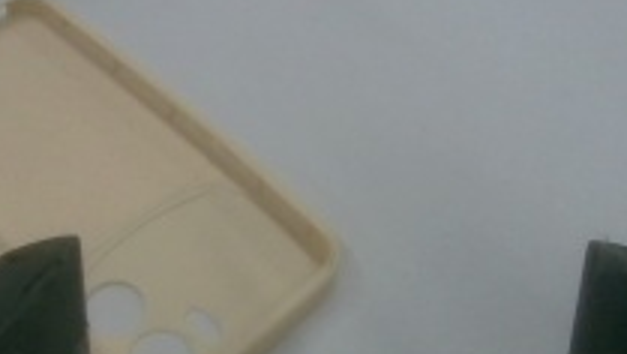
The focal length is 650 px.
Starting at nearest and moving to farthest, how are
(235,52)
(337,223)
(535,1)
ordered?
(337,223), (235,52), (535,1)

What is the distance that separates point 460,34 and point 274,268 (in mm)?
135

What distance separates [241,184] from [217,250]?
2.7cm

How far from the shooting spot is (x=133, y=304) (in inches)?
7.21

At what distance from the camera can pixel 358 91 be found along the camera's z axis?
0.247 metres

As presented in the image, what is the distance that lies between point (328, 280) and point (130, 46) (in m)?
0.122

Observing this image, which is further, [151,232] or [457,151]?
[457,151]

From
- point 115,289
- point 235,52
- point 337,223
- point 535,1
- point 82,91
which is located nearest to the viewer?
point 115,289

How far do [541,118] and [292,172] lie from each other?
9.7 cm

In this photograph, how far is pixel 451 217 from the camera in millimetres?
216

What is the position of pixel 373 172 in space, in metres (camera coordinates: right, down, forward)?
(0.020, -0.001, 0.224)

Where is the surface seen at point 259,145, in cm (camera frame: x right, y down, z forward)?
(-1.9, -1.1, 22.6)

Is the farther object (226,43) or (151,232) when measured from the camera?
(226,43)

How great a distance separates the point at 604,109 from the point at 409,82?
2.89 inches

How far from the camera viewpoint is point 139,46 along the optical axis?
249 mm

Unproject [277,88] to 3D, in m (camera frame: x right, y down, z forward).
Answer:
(-0.014, -0.032, 0.243)

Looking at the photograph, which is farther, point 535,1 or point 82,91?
point 535,1

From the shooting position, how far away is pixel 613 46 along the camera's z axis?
0.910 ft

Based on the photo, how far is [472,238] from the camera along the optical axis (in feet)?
0.695

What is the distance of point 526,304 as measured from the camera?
0.199 meters

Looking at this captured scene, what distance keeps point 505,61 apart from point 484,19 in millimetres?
25

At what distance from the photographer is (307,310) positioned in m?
0.189

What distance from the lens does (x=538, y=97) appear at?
0.255 metres
